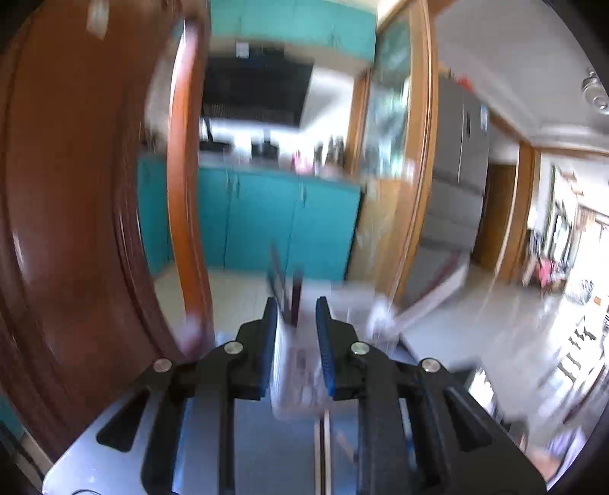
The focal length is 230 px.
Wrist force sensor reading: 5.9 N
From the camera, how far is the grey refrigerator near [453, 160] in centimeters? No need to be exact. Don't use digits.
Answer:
one hundred thirty-three centimetres
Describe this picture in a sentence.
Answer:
A black two-fingered gripper points towards a white basket on a bluish-grey surface, with a kitchen with teal cabinets and a shiny-floored hallway behind it.
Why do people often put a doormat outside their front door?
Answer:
It lets people wipe dirt and water off their shoes before they come in.
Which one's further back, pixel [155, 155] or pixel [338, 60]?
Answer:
pixel [338, 60]
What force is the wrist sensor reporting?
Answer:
5.9 N
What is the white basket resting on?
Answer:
The white basket is on a bluish-grey surface in front of the gripper.
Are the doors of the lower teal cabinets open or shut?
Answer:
The lower teal cabinet doors are shut.
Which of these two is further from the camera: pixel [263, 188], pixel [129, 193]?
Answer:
pixel [263, 188]
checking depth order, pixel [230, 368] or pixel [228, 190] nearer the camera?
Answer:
pixel [230, 368]
